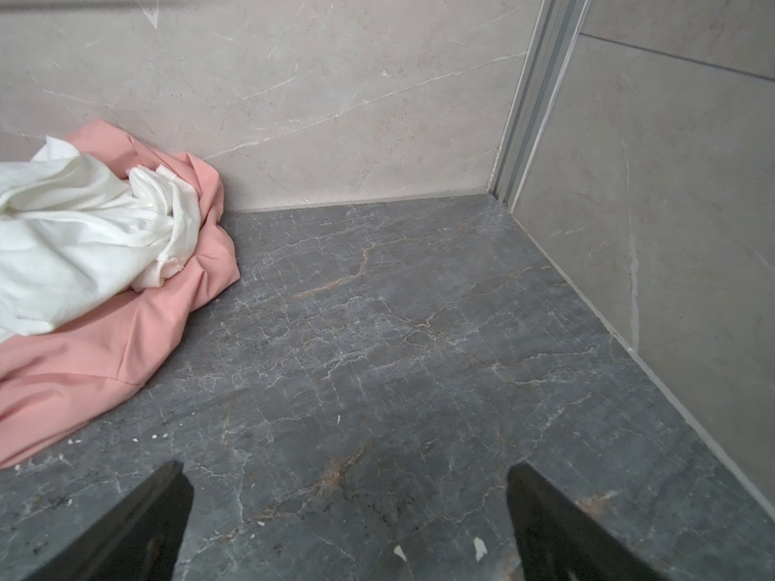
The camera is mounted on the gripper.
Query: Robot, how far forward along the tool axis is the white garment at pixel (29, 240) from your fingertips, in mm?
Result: About 166mm.
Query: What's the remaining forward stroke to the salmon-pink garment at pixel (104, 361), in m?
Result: About 0.132m.
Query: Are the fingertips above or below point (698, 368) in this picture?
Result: Below.
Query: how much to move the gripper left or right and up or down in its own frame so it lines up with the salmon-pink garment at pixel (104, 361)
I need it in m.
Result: 0.176m to the left, 0.064m down.
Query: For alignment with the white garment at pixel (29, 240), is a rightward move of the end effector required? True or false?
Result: False.
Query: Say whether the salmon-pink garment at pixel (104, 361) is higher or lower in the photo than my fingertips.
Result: Higher.
